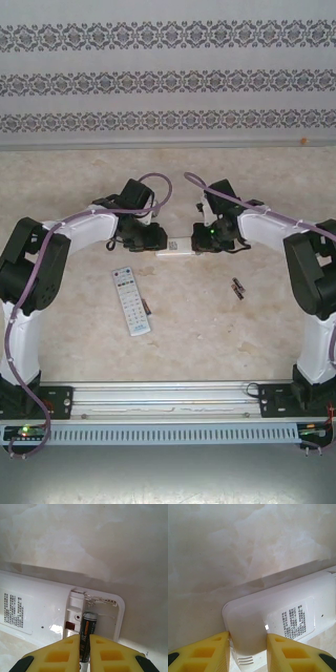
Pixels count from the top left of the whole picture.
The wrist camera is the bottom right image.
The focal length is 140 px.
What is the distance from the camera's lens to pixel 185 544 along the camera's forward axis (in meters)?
0.077

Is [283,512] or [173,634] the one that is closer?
[173,634]

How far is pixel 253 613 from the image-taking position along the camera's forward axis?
8.6cm

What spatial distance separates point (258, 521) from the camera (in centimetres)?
9.5

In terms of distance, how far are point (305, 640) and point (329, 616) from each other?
0.030 meters

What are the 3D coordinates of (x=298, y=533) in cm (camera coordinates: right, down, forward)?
(3.7, -4.4, 11.2)

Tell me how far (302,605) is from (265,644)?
3.9cm

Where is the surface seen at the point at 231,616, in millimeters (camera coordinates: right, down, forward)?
(-12, 18, 84)

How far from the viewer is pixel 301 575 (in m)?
0.122

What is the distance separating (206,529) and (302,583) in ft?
0.246

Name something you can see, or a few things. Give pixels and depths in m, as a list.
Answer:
- white remote (278,605): 0.093 m

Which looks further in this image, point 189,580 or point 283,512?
point 283,512

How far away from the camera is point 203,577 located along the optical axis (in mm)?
84

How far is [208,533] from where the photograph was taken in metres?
0.082

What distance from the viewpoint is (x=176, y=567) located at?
77 millimetres

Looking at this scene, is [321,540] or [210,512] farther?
[321,540]

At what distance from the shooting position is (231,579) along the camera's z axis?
93mm

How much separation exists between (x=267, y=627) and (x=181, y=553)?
0.069 meters
